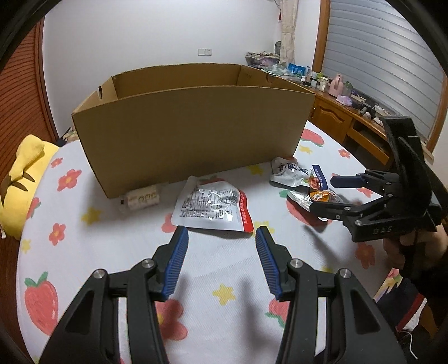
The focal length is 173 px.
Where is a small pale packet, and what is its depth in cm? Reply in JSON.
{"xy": [143, 201], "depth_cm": 18.3}
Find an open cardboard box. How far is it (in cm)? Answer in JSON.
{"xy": [190, 134], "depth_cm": 17.8}
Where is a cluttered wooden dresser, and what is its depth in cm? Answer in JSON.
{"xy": [344, 112], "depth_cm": 96.9}
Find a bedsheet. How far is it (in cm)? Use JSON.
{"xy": [229, 269], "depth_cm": 15.0}
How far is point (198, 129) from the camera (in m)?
0.177
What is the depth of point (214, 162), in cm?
22.5
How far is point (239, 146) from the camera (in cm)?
22.1
